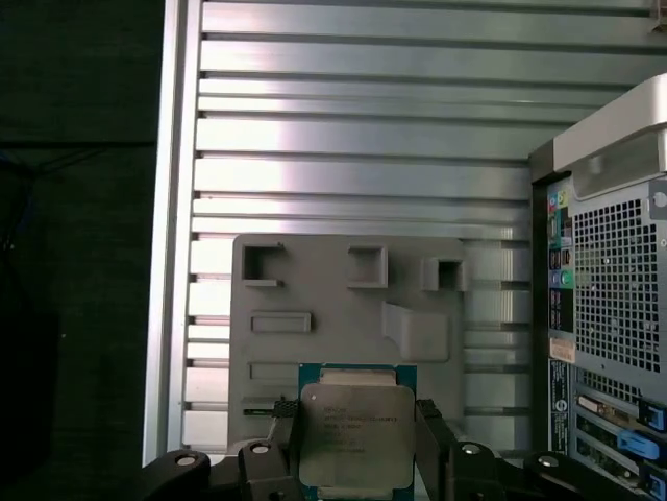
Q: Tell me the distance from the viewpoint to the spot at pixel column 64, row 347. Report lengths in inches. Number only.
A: 47.5
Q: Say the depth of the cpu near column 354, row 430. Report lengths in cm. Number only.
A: 15.1
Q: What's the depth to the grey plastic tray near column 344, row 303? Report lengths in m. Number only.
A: 0.387
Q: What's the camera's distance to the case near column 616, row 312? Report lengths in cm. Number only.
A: 29.2
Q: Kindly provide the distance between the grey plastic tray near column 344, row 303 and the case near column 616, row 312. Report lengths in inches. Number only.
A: 8.4
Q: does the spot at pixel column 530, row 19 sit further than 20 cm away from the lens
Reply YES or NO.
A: YES
